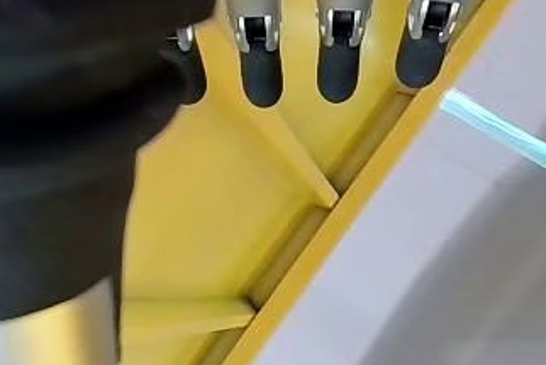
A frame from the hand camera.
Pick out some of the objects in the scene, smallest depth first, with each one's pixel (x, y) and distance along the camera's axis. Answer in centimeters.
1. black plastic part: [419, 61]; 17.5 cm
2. black plastic part: [261, 68]; 18.2 cm
3. black plastic part: [338, 65]; 18.4 cm

